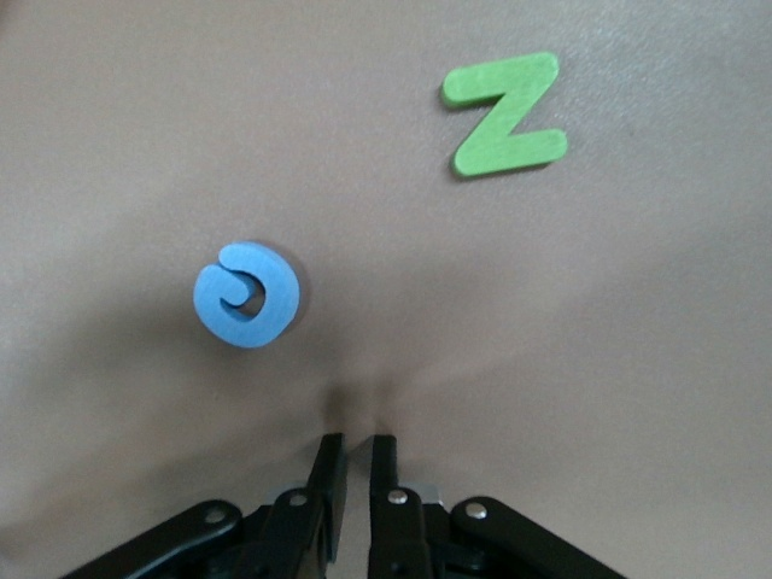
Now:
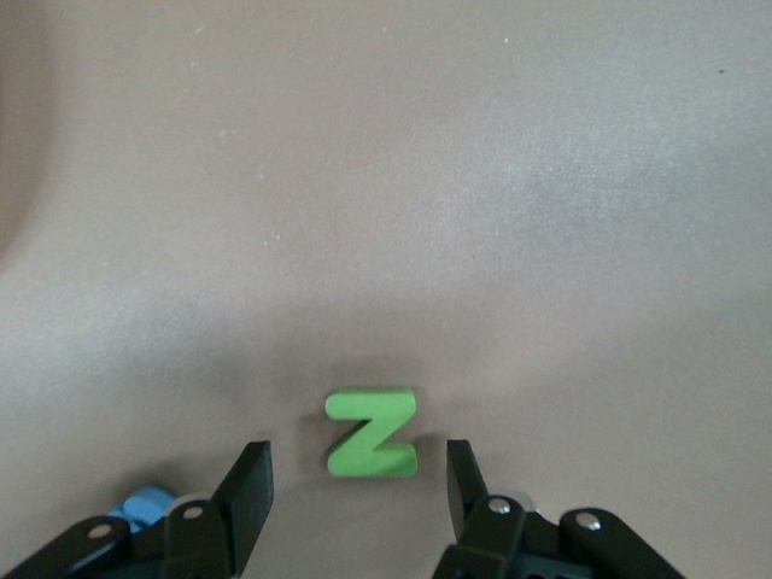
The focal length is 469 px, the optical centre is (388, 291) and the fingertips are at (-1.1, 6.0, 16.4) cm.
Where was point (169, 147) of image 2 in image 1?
out of view
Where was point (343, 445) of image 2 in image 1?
[471, 135]
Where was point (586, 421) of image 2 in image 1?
out of view
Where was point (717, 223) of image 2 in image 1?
out of view
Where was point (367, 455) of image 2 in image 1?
[502, 141]
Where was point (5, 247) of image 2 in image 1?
out of view
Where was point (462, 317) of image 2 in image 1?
out of view
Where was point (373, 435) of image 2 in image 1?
[507, 113]
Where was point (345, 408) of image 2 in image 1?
[469, 84]
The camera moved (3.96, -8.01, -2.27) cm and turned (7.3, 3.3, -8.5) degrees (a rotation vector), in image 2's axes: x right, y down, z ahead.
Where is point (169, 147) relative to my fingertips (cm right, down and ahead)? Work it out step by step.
Match in image 1: out of view, so can't triangulate
Depth ≈ 16.9 cm
Right of the camera = (x - centre x) × depth / focal length = (169 - 388) × 16.9 / 469 = -7.9 cm
Down from the camera = (y - centre y) × depth / focal length = (147 - 291) × 16.9 / 469 = -5.2 cm
From the fingertips = (right, down, depth) - fingertips = (-7.9, -5.2, 16.9) - (-1.1, 6.0, 16.4) = (-6.8, -11.2, 0.5) cm
Between the fingers? no
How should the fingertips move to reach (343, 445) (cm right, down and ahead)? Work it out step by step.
Match in image 1: (471, 135)
Lens distortion: small
With the camera's turn undone = (471, 135) rotated by (-7.3, -3.3, 8.5) degrees = (458, 211)
Disparity in y = 211 - 445 = -234 px
Pixels from centre = 211 - 291 = -80 px
Depth = (focal length × move down - pixels from centre × move ahead) / disparity = (469 × (-8.01) - (-80) × (-2.27)) / (-234) = (-3756.69 - 181.6) / (-234) = -3938.29 / (-234) = 16.8 cm
Right of the camera = (x - centre x) × depth / focal length = (343 - 388) × 16.8 / 469 = -1.6 cm
Down from the camera = (y - centre y) × depth / focal length = (445 - 291) × 16.8 / 469 = 5.5 cm
From the fingertips = (right, down, depth) - fingertips = (-1.6, 5.5, 16.8) - (-1.1, 6.0, 16.4) = (-0.5, -0.5, 0.4) cm
Between the fingers? yes
